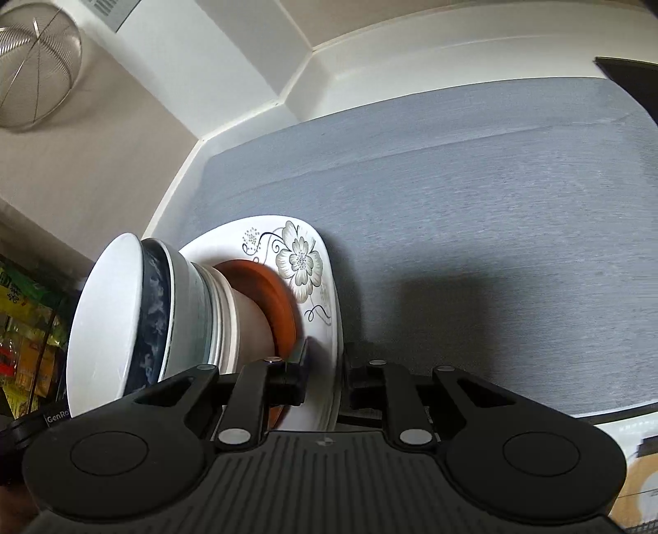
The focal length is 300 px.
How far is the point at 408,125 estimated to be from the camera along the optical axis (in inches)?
9.75

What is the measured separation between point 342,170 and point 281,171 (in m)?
0.074

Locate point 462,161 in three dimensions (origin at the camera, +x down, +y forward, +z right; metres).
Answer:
(-0.086, 0.203, 0.101)

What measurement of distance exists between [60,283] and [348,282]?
1.953ft

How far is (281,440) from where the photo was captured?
58 millimetres

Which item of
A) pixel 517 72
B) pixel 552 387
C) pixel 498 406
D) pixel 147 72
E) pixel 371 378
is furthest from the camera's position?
pixel 147 72

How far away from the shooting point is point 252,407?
0.069 metres

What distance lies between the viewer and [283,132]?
332mm

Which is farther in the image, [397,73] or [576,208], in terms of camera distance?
[397,73]

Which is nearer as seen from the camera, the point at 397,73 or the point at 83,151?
the point at 83,151

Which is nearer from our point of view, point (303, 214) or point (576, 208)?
point (576, 208)

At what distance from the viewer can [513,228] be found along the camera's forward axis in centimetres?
16.3

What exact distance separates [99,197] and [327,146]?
0.853 ft

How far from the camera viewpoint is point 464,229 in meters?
0.181

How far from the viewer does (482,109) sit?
21.4 centimetres

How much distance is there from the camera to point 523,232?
6.24 inches

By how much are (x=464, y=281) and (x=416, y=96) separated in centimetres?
20.6

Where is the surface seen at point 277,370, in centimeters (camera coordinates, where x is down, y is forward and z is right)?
(3.1, 9.7, -1.6)

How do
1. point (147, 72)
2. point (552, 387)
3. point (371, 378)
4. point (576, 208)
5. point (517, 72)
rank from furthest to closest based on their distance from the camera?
1. point (147, 72)
2. point (517, 72)
3. point (576, 208)
4. point (552, 387)
5. point (371, 378)

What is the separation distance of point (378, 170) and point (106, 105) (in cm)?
33.1

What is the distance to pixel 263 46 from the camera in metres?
0.285

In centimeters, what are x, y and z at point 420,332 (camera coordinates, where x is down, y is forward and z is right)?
(3.1, 16.8, 5.4)

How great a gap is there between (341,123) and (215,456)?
313mm
